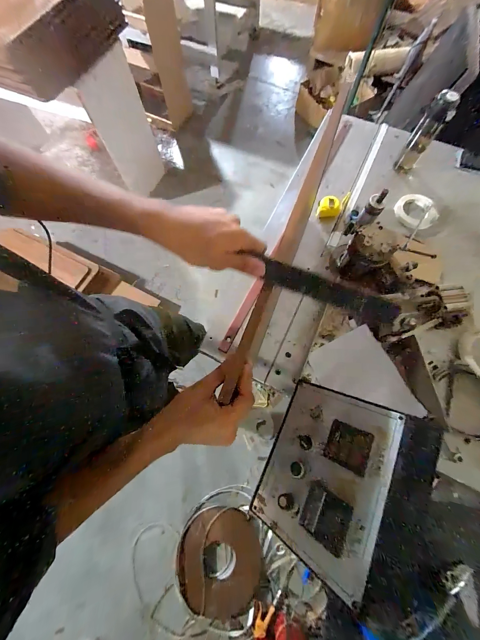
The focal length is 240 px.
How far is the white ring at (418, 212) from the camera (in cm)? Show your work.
Edge pixels: (393, 212), (438, 212)
Real size ≈ 15.5 cm
Size in the image = 438 − 393 = 45 px
Depth = focal length × real size / size in the image = 240 × 15.5 / 45 = 82.7 cm
